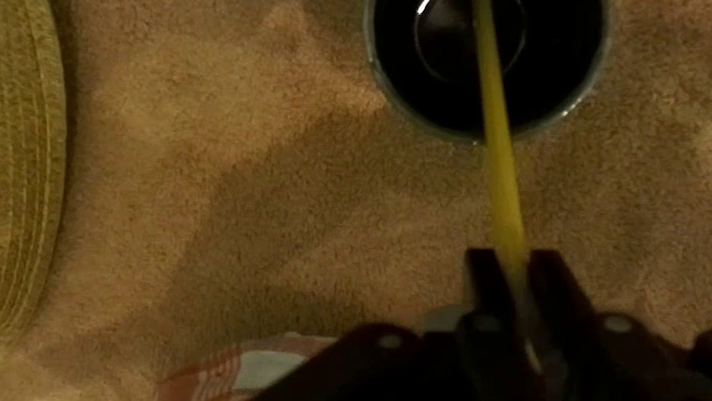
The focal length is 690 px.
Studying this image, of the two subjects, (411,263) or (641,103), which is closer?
(641,103)

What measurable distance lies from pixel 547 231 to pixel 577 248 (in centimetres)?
1.5

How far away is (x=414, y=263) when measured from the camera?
311mm

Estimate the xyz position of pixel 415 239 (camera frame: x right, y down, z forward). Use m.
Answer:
(0.027, 0.018, 0.309)

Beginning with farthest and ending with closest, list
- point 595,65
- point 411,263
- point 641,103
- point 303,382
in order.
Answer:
point 411,263 > point 641,103 > point 595,65 > point 303,382

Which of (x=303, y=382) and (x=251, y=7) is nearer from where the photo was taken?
(x=303, y=382)

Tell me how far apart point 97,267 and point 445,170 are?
16.8 centimetres

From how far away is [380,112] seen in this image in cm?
29.9

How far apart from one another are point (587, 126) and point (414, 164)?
76mm

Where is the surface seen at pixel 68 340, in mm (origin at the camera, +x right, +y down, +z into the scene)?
(-138, 68, 335)

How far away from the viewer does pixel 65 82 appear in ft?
1.018

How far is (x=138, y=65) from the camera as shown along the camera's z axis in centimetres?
30.6

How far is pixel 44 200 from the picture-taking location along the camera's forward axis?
297 mm

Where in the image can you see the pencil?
(499, 146)

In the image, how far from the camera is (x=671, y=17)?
0.911 feet

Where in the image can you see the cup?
[600,16]

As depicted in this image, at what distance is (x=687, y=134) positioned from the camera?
0.940 ft

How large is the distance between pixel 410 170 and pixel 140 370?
0.163 m

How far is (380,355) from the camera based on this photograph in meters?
0.115
